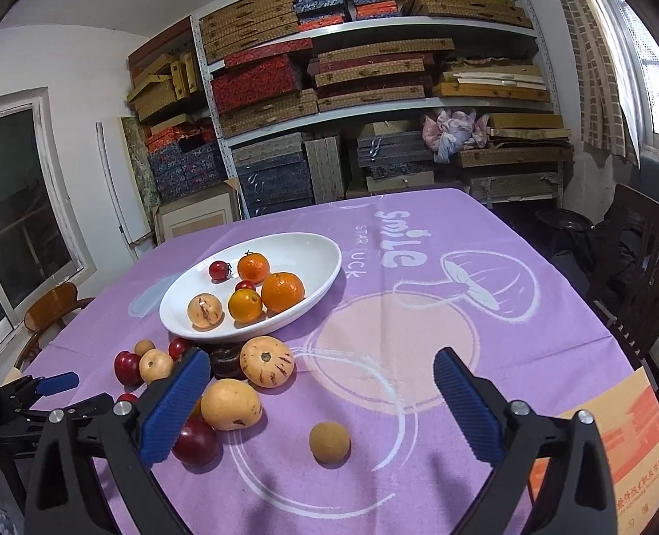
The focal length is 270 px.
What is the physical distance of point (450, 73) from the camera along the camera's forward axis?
3.310 feet

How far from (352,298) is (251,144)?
4.380 ft

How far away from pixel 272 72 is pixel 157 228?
1.174 meters

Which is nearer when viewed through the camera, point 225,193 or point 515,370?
point 515,370

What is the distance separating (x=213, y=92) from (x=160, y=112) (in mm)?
569

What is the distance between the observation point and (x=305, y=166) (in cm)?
138.2

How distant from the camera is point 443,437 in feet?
0.492

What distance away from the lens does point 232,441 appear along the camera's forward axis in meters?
0.175

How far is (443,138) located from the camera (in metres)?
1.096

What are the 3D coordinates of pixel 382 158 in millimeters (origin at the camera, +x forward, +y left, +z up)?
(1289, -268, 551)

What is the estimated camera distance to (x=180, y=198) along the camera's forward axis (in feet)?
5.051

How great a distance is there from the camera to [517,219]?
1200mm

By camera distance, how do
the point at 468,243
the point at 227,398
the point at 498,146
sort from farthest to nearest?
1. the point at 498,146
2. the point at 468,243
3. the point at 227,398

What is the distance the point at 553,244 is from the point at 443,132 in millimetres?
836

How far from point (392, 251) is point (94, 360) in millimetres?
508

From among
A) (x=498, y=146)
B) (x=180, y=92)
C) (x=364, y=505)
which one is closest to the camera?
(x=364, y=505)

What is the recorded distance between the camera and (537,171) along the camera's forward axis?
108.9 cm

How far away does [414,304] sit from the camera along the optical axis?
0.947 feet

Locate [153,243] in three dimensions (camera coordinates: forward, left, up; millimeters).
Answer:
(1555, 1176, 166)

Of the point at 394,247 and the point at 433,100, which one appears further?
the point at 433,100

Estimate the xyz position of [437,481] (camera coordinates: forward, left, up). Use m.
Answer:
(0.122, -0.070, -0.134)

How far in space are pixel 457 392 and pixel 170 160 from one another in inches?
75.08

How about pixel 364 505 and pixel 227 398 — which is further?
pixel 227 398
